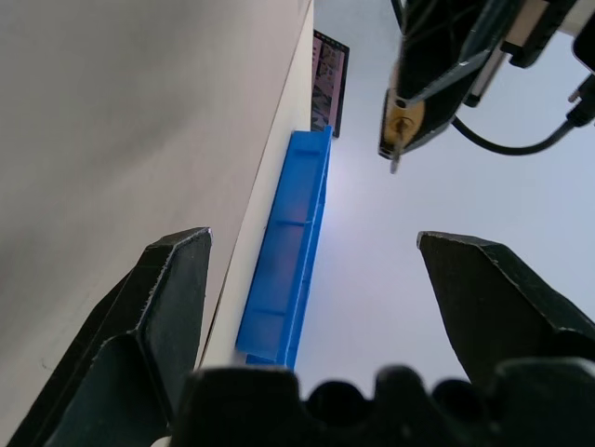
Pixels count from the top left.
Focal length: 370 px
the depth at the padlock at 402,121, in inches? 4 inches, roughly.
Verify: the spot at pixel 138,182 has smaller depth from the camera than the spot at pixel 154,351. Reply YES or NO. NO.
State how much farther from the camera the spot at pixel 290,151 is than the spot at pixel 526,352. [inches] It's 18 inches farther away.
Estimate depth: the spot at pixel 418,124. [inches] The spot at pixel 418,124 sits about 4 inches away.
